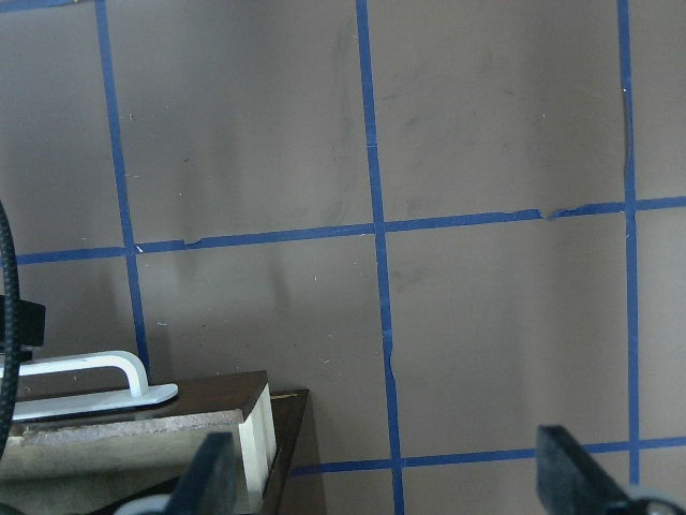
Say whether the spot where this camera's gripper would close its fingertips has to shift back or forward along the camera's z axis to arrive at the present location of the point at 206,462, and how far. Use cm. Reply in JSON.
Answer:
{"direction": "back", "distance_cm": 3.5}

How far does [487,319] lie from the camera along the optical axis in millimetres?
484

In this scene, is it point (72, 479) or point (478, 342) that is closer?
point (72, 479)

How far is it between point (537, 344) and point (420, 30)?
318 millimetres

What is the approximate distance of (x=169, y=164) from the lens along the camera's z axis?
0.47 meters

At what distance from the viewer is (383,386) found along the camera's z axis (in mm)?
494

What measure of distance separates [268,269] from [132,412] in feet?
0.59

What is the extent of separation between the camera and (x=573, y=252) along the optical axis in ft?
1.56

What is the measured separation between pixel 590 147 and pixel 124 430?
0.46m

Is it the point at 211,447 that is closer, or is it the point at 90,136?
the point at 211,447

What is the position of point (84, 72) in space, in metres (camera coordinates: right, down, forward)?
(-0.244, -0.175, 0.465)

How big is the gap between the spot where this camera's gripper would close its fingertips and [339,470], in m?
0.38

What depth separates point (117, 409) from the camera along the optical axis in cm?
35.9

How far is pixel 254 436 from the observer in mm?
340

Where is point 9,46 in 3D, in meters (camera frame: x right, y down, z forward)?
(-0.315, -0.200, 0.464)

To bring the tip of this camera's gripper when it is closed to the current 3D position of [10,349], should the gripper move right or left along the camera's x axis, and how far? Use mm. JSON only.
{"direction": "left", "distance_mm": 198}

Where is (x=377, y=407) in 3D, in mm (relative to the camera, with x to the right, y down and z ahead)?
(33, 147, 496)

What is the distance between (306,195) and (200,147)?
4.29 inches

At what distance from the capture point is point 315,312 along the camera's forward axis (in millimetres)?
487

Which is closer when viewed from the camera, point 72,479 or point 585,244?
point 72,479

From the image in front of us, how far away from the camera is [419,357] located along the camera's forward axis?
48.9 centimetres

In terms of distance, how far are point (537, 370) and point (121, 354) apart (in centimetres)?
37.7

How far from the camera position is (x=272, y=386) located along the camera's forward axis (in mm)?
496

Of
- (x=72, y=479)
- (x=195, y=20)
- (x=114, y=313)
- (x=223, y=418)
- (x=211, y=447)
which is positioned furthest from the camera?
(x=114, y=313)

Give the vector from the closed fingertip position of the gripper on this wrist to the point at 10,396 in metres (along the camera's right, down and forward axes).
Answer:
(-0.191, 0.015, 0.104)

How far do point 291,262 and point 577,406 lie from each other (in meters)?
0.32

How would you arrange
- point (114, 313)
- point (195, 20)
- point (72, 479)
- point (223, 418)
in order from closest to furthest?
point (223, 418), point (72, 479), point (195, 20), point (114, 313)
